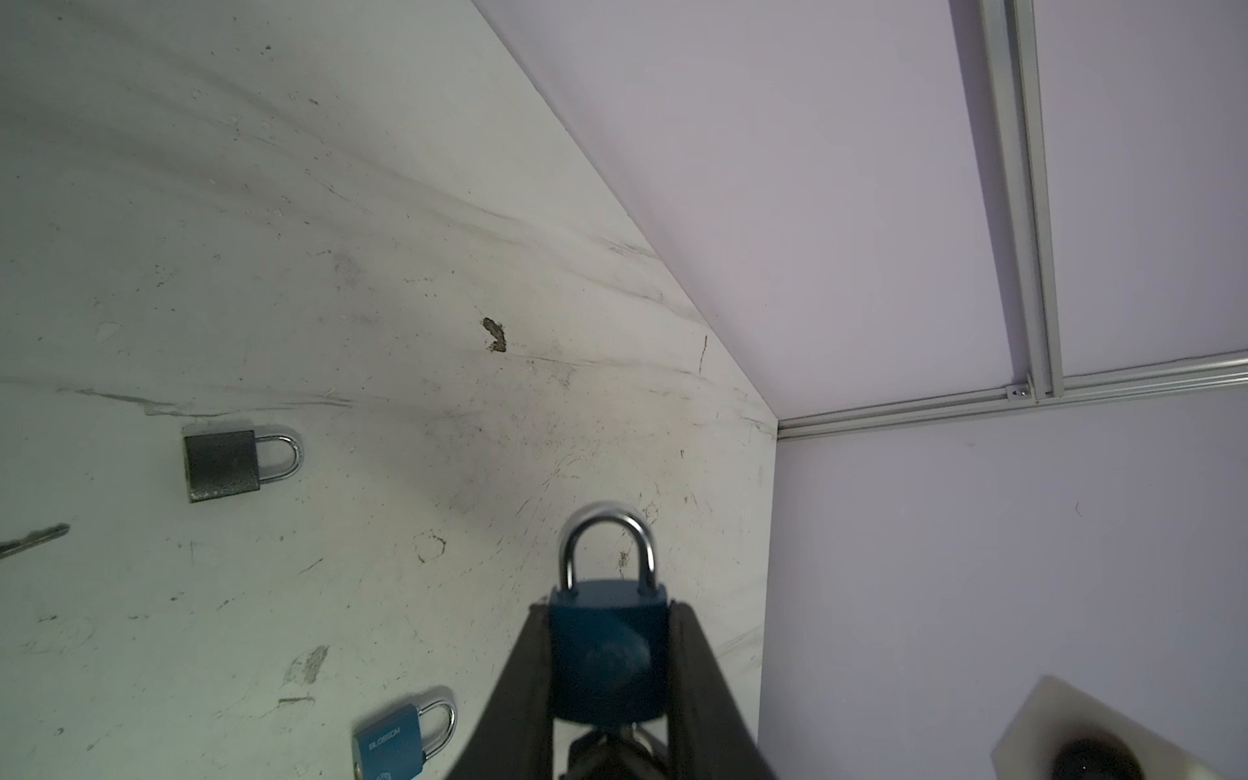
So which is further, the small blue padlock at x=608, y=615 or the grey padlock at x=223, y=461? My answer is the grey padlock.
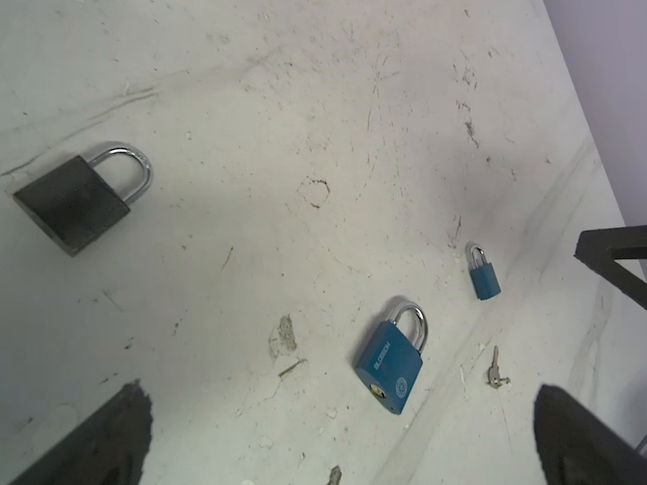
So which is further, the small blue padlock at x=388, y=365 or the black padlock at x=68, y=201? My answer is the small blue padlock.
